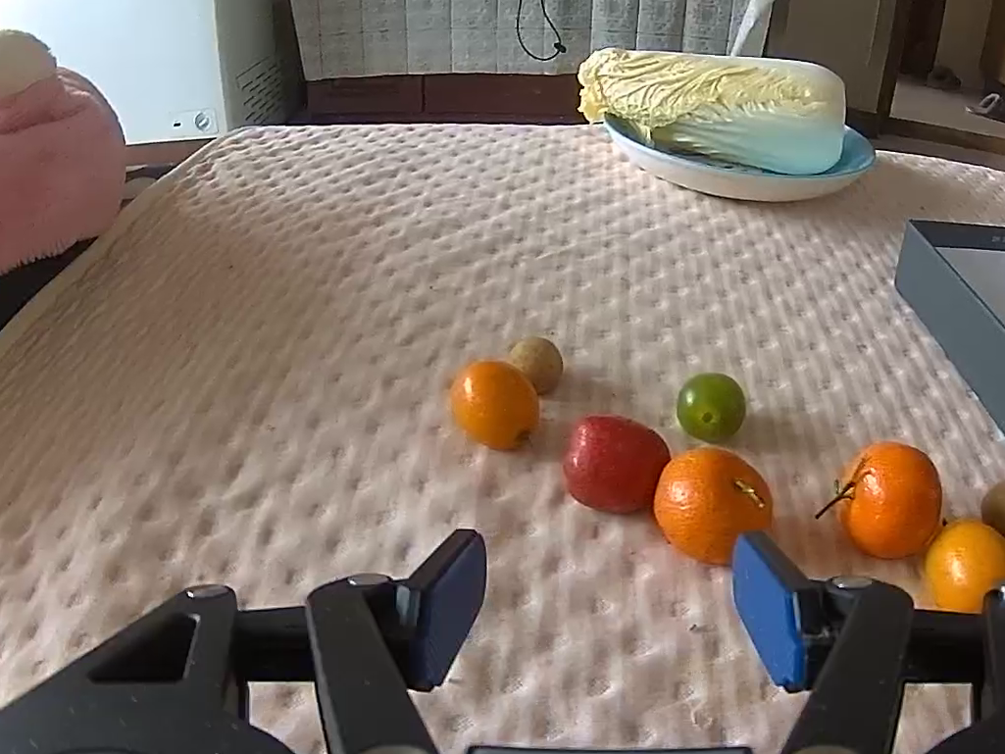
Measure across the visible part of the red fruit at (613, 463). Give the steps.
Real span ~ 3.2 cm
Endpoints: (599, 509), (628, 420)
Span in the image = sqrt((628 - 599)**2 + (509 - 420)**2) = 94 px
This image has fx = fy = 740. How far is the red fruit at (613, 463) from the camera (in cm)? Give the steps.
Depth = focal length * real span / span in the image = 740 * 3.2 / 94 = 25.2 cm
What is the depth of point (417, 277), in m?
0.370
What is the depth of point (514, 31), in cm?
163.6
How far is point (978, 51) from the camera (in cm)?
311.0
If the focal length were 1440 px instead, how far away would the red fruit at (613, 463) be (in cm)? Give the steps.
Depth = focal length * real span / span in the image = 1440 * 3.2 / 94 = 49.0 cm
